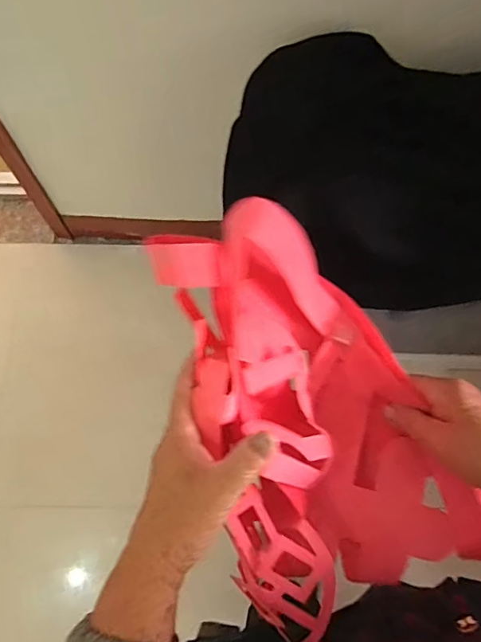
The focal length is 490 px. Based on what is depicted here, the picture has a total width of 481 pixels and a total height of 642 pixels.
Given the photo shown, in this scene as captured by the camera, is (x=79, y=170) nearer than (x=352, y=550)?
No

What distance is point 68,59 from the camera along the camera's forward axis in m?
1.131

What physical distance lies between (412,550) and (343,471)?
0.283 ft

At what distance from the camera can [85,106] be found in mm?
1201

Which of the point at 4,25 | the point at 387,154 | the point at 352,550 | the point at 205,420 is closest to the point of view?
the point at 205,420

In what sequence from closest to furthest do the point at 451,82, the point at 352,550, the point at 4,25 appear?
the point at 352,550 → the point at 451,82 → the point at 4,25

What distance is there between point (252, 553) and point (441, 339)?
1.213 metres

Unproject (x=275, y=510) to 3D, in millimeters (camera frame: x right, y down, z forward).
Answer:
(28, 149, 386)

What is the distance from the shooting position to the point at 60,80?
115.2 centimetres

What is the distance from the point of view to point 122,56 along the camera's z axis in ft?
3.801

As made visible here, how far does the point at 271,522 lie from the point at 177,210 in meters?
1.142

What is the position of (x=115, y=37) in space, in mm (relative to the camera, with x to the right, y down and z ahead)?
(-285, -653, 1133)

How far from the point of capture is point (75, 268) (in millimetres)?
1504

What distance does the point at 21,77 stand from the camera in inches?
44.26

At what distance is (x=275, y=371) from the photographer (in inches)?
14.95

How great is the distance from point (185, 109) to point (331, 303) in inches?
38.50

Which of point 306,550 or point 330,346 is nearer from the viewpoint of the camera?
point 306,550

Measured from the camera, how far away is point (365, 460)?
1.432ft

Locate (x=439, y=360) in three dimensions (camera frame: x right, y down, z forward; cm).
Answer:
(57.0, 11.3, 139.0)

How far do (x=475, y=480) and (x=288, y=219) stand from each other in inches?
9.87

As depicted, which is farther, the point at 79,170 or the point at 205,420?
the point at 79,170

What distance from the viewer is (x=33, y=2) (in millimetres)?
1047

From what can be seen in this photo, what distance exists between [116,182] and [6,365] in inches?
24.44
